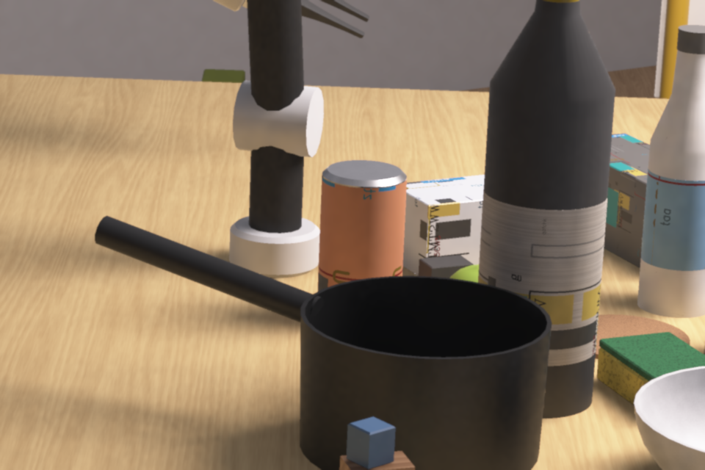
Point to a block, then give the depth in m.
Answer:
(371, 443), 1.421 m

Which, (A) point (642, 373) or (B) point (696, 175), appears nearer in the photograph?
(A) point (642, 373)

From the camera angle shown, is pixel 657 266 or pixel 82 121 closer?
pixel 657 266

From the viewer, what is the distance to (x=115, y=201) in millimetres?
2174

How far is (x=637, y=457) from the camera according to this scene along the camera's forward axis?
1.641 metres

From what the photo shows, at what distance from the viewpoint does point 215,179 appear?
7.404ft

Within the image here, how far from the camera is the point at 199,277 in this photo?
5.475 feet

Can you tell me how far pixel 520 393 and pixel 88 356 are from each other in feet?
1.230

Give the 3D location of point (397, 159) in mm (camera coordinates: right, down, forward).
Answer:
(44, -74, 2350)

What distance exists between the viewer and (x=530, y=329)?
65.11 inches

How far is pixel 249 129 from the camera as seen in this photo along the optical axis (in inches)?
76.98

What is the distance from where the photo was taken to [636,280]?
2.015 m

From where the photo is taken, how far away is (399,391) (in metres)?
1.544

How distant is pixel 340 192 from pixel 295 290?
200 mm

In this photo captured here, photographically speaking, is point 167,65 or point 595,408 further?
point 167,65

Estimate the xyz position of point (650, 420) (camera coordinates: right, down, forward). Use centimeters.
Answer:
(20.0, 12.5, 160.9)

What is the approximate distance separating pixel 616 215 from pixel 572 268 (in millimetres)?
408

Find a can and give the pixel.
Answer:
[361, 222]

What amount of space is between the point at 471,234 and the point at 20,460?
1.770 feet
